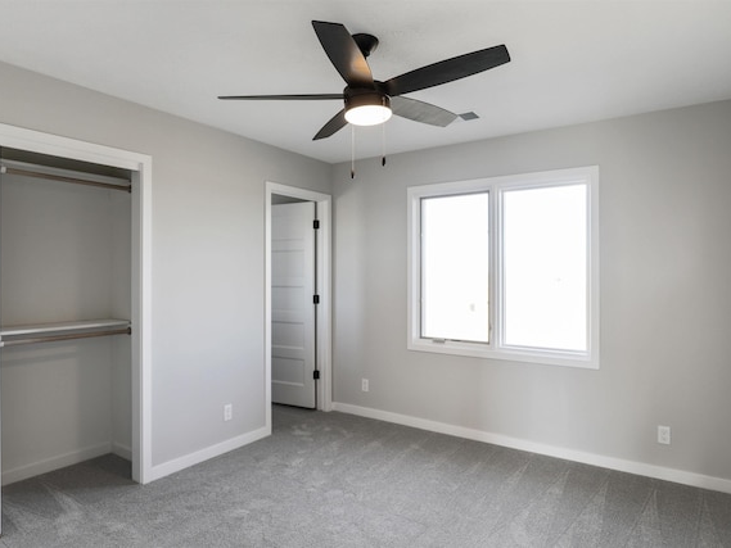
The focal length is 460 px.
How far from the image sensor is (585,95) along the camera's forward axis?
9.58 ft

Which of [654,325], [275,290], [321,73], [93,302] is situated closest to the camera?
[321,73]

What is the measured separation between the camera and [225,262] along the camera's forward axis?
3.81 metres

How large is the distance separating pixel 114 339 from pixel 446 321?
2.85m

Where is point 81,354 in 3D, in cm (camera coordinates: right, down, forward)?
(-223, 64, 375)

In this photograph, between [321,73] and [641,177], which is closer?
[321,73]

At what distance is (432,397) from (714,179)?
2.77m

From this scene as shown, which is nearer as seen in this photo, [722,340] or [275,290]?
[722,340]

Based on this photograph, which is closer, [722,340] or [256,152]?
[722,340]

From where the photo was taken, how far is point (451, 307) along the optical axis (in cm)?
427

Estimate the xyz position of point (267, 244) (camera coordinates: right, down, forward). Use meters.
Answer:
(-0.86, -0.26, 4.16)

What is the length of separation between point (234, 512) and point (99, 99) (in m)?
2.71

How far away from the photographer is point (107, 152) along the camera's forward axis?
306cm

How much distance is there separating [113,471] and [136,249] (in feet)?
5.42

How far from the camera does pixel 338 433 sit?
4185 mm

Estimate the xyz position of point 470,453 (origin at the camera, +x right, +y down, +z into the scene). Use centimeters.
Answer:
(85, 144, 368)

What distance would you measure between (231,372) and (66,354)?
1.23 meters

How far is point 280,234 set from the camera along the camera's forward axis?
5.13 metres

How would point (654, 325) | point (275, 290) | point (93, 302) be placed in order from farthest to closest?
point (275, 290) > point (93, 302) > point (654, 325)

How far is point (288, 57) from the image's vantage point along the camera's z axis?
8.10ft

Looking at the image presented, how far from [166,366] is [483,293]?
8.58ft

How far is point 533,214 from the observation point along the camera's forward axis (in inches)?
148

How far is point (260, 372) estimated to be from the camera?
4128mm
